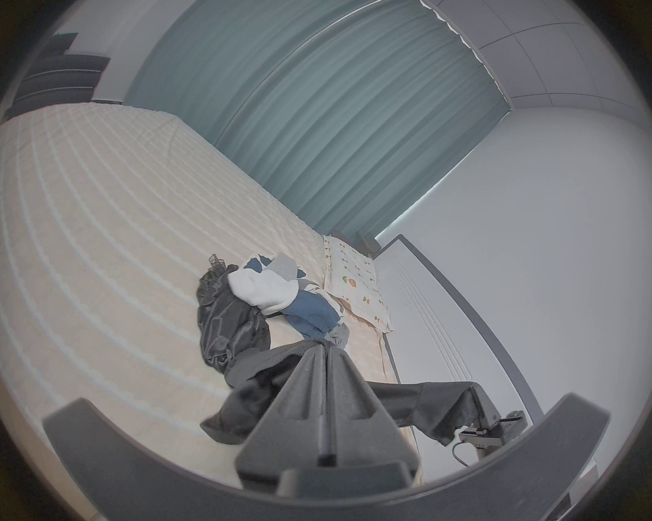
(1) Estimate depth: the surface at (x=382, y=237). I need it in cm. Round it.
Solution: Approximately 162 centimeters.
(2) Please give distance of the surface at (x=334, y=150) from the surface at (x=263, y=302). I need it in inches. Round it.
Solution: About 55 inches apart.
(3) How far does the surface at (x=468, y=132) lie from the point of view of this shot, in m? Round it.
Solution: 1.15 meters, roughly.
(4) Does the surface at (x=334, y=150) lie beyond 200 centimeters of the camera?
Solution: No.
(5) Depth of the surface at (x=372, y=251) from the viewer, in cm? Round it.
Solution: The surface at (x=372, y=251) sits about 149 centimeters away.
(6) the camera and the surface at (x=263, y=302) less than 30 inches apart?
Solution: Yes.
